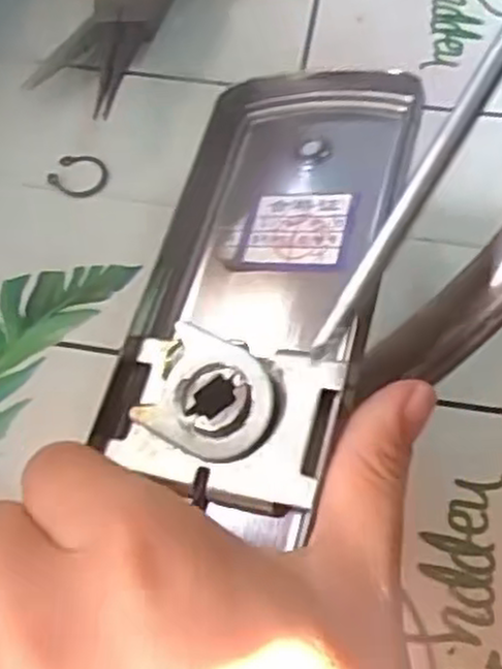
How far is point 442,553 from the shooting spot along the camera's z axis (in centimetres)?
20.7

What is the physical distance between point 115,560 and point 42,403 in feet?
0.340

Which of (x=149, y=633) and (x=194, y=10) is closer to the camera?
(x=149, y=633)

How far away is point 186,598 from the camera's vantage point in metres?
0.128

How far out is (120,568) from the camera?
132mm

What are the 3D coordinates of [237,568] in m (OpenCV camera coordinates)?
(-0.002, 0.039, 0.134)

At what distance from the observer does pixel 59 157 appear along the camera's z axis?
0.880ft

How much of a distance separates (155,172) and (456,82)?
11.6 cm

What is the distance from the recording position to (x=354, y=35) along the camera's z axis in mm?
295

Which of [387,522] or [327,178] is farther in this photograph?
[327,178]

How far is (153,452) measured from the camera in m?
0.183

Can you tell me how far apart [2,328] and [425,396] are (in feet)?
0.437

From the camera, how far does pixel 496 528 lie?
0.209m

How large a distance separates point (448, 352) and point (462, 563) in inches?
2.15

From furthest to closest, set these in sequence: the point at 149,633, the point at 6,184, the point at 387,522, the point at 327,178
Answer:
the point at 6,184 → the point at 327,178 → the point at 387,522 → the point at 149,633

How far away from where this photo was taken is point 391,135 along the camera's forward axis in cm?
20.5

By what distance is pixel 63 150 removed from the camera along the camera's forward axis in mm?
268

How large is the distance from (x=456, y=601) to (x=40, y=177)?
0.603ft

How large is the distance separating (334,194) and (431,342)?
0.156 feet

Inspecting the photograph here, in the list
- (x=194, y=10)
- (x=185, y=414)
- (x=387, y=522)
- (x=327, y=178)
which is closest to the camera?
(x=387, y=522)

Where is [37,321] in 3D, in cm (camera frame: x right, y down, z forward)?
(-6.5, -0.4, 24.0)

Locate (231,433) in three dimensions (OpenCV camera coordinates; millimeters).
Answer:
(-4, 22, 175)

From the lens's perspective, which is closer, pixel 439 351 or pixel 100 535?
pixel 100 535
